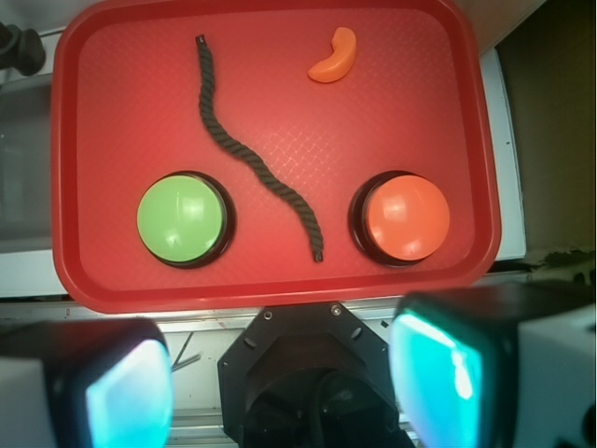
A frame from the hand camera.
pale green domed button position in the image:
<181, 218>
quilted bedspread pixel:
quilted bedspread not found
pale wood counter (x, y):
no pale wood counter in this image
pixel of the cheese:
not in the image
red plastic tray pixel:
<270, 289>
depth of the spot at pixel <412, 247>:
24.8 centimetres
